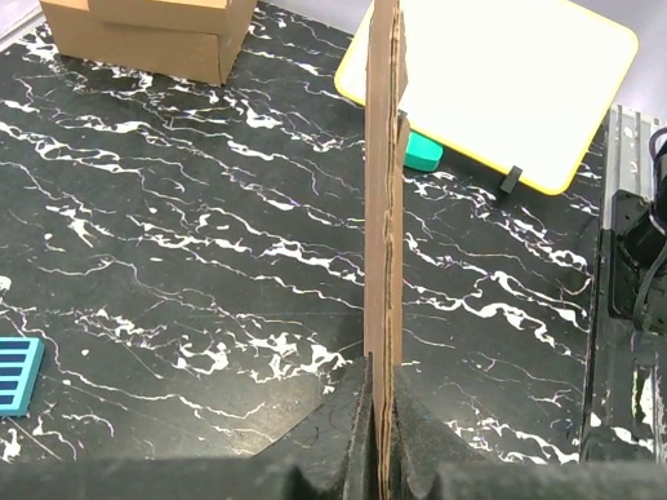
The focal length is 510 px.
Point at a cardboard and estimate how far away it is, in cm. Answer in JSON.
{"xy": [192, 56], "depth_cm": 56.5}
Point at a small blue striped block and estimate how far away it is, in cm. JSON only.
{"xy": [12, 370], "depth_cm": 36.5}
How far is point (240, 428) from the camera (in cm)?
39.1
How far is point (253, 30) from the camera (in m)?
0.670
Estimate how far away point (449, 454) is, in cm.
8.3
